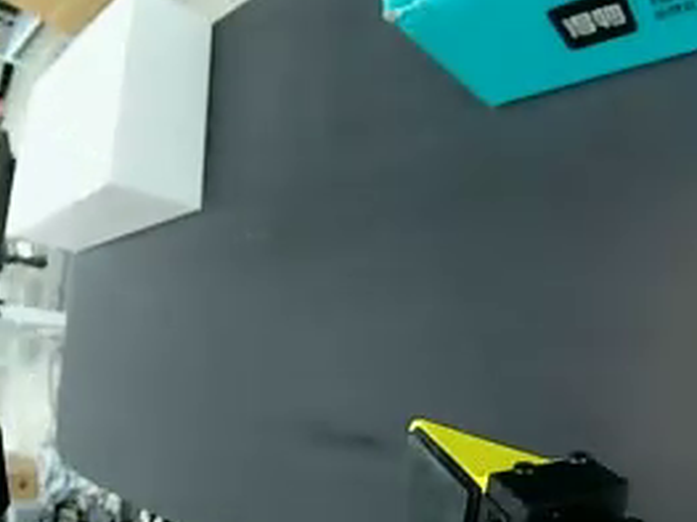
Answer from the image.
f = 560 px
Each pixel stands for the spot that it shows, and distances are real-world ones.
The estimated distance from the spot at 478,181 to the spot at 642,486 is 28 centimetres.
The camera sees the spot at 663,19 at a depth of 32 centimetres.
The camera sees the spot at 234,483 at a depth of 57 centimetres.
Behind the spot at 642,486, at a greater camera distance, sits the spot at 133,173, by 29 centimetres.
